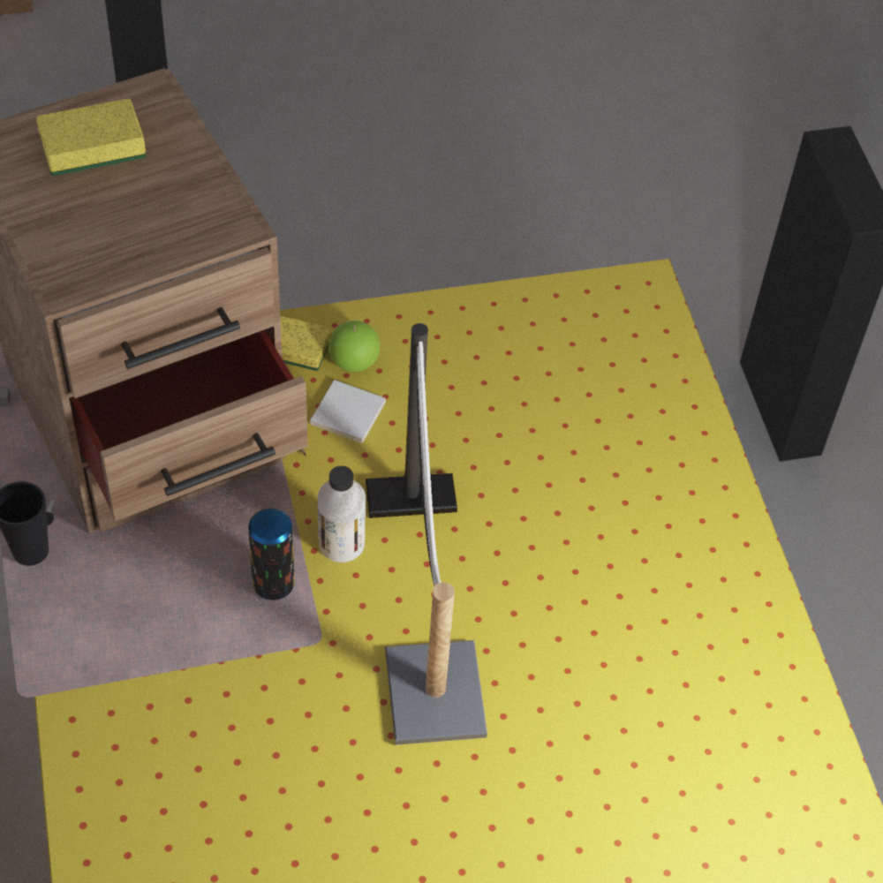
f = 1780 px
**The spot at 340,470 is how far from the camera? In centimetres, please. Roughly is fine. Say it as you would aloud.**
Two hundred eighteen centimetres.

**Can you tell how far the spot at 199,326 is from the camera? In centimetres, please. Roughly is fine. Say it as you would aloud.**
Two hundred six centimetres.

**How far does the camera sit from the spot at 338,413? In centimetres, please. Roughly is fine. Say it as you would aloud.**
Two hundred forty-one centimetres.

